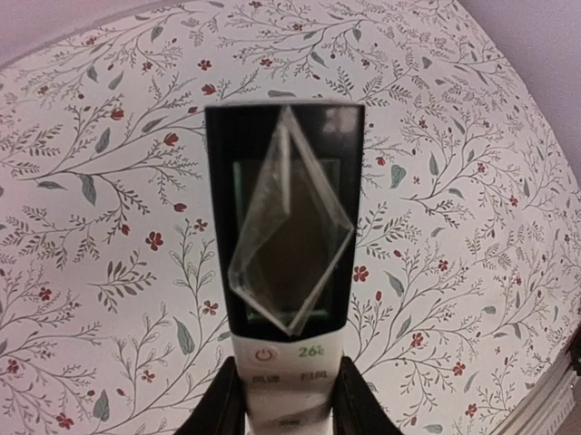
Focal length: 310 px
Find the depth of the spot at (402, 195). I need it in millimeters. 328 millimeters
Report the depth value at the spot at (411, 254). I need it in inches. 12.2 inches
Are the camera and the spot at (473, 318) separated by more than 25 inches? Nope
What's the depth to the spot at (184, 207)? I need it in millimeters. 278 millimeters
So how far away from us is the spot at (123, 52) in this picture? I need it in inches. 12.5 inches
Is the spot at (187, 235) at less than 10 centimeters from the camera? Nope
